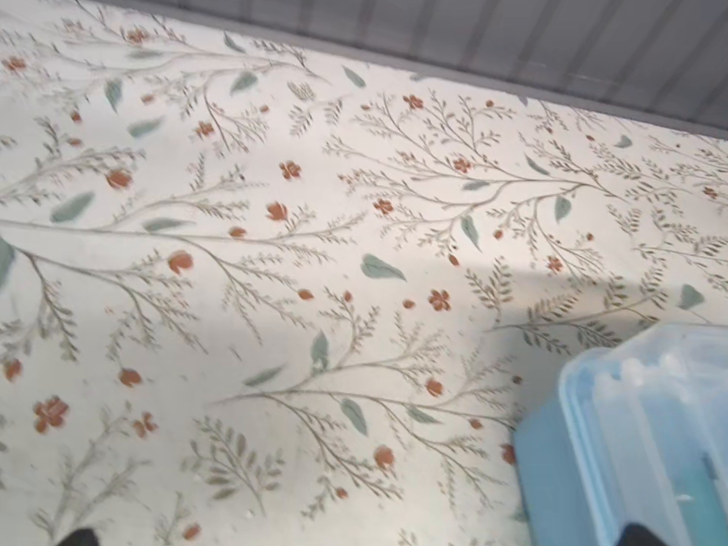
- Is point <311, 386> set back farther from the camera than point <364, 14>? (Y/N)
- N
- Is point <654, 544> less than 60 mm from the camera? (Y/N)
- N
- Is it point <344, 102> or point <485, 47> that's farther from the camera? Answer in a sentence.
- Point <485, 47> is more distant.
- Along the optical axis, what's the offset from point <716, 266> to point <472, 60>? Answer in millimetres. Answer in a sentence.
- My estimate is 90 mm.
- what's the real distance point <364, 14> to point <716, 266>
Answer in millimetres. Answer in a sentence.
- I'd say 381 mm.
